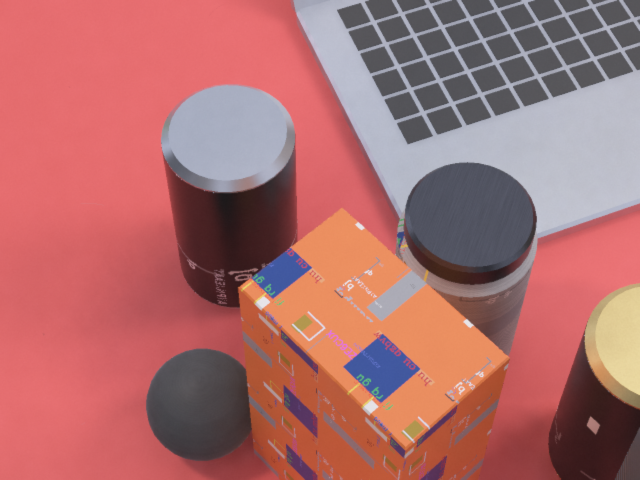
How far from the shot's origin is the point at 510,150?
799mm

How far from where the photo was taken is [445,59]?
834mm

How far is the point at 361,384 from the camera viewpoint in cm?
54.1

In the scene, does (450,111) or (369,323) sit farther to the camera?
(450,111)

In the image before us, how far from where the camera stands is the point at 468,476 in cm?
63.6

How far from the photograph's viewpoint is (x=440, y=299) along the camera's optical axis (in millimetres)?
561

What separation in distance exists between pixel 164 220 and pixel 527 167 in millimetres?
212

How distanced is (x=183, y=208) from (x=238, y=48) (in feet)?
0.660

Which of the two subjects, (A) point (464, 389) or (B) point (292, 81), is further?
(B) point (292, 81)

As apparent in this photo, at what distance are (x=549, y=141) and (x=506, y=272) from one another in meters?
0.188

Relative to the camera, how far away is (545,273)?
76.8cm

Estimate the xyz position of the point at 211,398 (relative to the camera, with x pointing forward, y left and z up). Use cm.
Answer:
(66.6, 5.3, -7.7)

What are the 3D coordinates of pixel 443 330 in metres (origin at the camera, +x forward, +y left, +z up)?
(0.554, -0.050, -0.037)

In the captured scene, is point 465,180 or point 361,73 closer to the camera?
point 465,180

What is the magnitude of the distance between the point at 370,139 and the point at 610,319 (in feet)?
0.769

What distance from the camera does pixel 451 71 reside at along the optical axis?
32.62 inches

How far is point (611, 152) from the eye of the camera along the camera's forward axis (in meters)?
0.798
